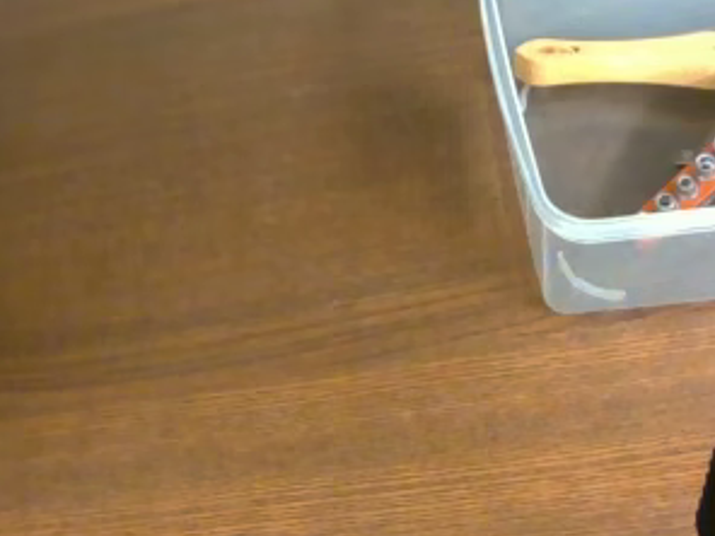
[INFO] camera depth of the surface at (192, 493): 14.0 inches
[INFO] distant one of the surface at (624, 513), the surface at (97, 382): the surface at (97, 382)
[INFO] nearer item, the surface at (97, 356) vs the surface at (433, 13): the surface at (97, 356)
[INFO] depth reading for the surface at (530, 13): 16.4 inches
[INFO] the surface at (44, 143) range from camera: 18.4 inches
